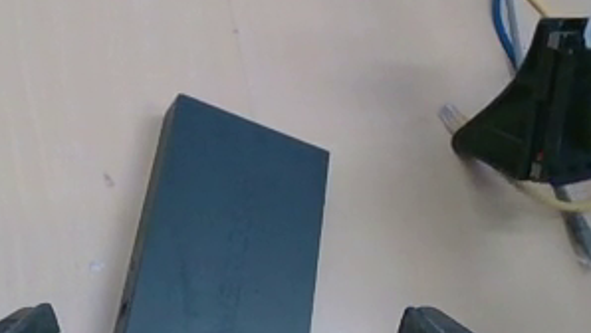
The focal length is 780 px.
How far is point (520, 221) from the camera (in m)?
0.548
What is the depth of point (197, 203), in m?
0.416
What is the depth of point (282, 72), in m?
0.505
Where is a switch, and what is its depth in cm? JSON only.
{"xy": [225, 248], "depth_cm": 41.4}
